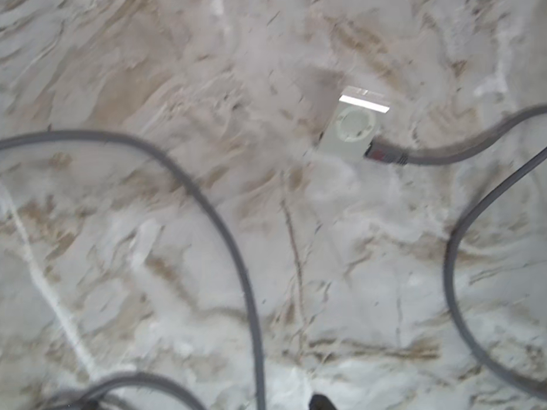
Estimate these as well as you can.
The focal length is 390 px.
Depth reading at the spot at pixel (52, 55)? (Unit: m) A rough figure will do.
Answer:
0.24 metres
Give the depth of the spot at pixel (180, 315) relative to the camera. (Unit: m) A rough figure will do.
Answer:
0.23 metres
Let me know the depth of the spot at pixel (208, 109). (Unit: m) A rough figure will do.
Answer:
0.25 metres
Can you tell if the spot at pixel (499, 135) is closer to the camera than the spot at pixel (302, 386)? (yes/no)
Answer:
no
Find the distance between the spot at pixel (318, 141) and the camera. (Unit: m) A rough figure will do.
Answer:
0.27 metres
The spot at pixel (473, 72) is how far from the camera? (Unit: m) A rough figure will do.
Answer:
0.30 metres
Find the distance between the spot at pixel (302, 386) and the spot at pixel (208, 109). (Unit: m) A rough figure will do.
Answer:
0.17 metres
